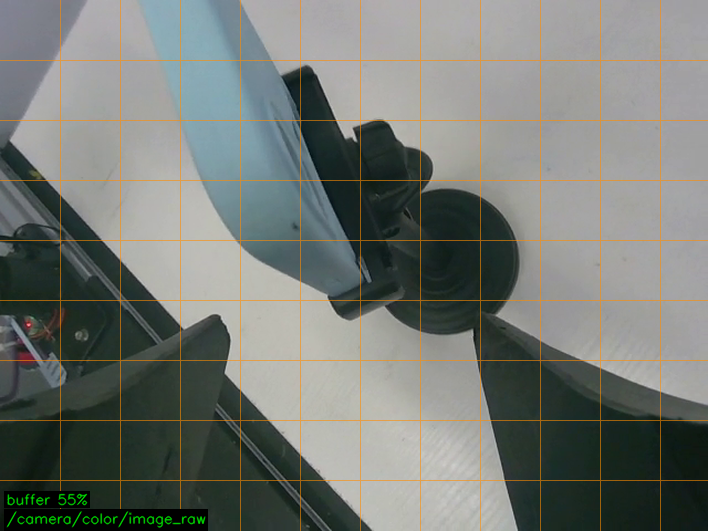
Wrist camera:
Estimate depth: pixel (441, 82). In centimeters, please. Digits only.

35.4

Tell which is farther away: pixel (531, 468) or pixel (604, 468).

pixel (531, 468)

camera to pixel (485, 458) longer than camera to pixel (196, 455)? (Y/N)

Y.

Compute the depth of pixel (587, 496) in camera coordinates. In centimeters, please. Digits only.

7.8

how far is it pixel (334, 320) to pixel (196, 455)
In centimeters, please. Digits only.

24.7

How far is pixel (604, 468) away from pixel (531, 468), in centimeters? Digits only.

3.3

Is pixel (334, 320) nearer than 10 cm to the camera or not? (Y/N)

N.

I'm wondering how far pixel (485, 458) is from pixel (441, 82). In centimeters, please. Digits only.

29.4

